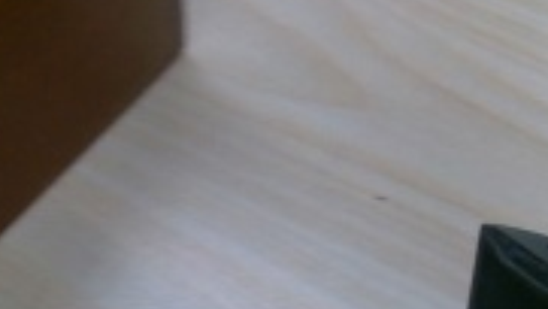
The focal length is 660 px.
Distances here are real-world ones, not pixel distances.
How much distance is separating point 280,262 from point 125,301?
0.107 ft

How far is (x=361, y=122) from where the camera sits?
0.157m

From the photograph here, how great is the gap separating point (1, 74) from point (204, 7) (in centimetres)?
7.4

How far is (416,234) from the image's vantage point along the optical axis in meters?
0.142

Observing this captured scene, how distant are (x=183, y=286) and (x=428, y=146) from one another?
0.063 meters

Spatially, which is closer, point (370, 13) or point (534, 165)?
point (534, 165)

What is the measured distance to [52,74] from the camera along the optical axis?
0.406 ft

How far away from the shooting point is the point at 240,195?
14.4cm

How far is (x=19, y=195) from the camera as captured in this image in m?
0.132

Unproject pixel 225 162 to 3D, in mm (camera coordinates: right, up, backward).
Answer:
(-11, -2, -149)

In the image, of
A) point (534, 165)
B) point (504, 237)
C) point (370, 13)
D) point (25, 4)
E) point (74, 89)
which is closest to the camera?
point (504, 237)

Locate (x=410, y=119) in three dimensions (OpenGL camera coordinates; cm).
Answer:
(3.0, 0.7, -15.8)

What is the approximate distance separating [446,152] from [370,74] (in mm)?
26

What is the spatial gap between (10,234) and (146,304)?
3.4 centimetres

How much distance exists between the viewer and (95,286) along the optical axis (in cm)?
13.0

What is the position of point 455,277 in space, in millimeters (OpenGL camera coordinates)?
(36, -25, -138)

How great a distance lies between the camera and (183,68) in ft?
0.535

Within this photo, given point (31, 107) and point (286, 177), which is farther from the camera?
point (286, 177)

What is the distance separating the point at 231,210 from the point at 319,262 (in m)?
0.021

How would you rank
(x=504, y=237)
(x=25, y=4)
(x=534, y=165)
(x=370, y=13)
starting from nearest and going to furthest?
(x=504, y=237), (x=25, y=4), (x=534, y=165), (x=370, y=13)

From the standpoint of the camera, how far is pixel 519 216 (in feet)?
0.480

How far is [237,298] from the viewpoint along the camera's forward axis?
13.1 cm

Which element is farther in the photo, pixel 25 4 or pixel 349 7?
pixel 349 7
